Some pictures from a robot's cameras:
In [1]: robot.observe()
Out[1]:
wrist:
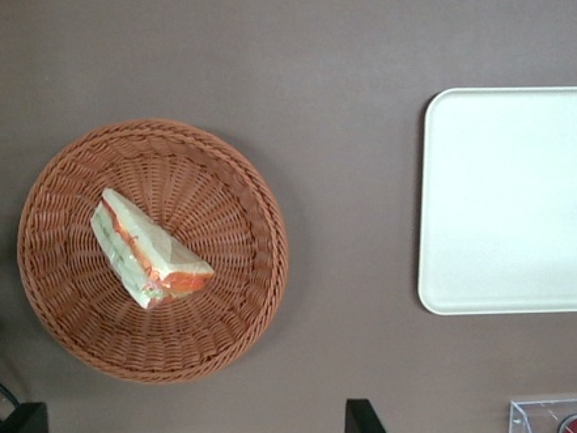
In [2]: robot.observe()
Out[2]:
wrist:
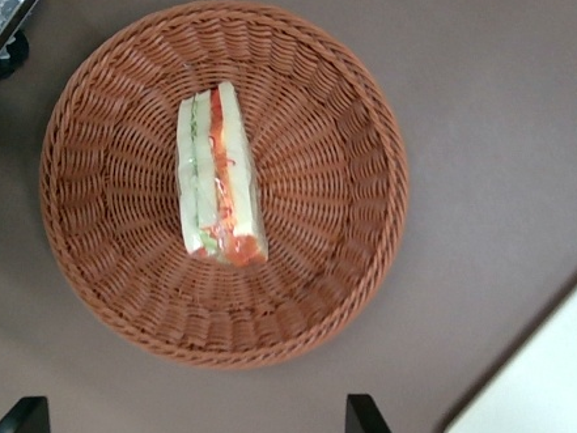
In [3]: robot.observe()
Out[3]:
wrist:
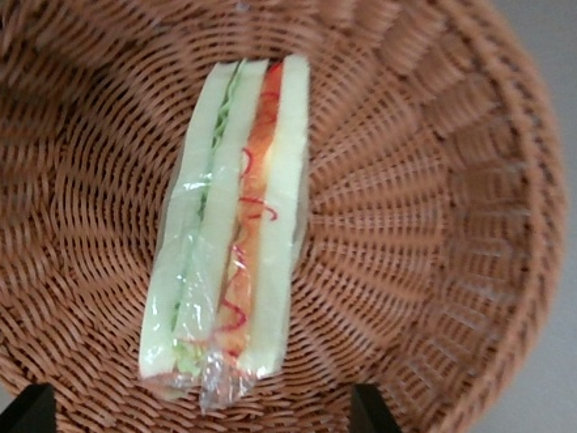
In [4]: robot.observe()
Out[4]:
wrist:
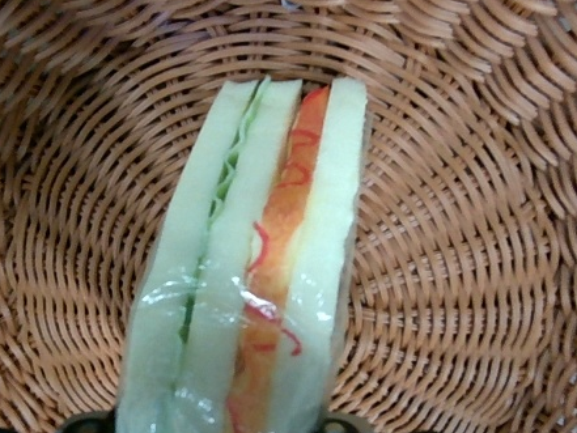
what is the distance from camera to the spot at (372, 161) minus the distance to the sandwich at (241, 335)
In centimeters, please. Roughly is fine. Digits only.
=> 7
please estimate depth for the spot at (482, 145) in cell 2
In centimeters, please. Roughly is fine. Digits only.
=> 46
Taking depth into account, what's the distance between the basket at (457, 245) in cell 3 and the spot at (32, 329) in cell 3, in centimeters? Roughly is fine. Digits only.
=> 23
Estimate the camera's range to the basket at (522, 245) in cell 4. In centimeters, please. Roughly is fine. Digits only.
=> 19
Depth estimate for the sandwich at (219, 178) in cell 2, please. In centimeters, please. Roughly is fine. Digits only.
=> 35
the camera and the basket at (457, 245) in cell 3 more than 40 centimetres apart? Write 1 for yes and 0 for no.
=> 0
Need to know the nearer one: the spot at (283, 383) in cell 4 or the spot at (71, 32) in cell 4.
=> spot at (283, 383) in cell 4
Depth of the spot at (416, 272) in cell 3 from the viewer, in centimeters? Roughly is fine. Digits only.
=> 28
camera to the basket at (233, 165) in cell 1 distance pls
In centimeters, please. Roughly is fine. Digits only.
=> 53
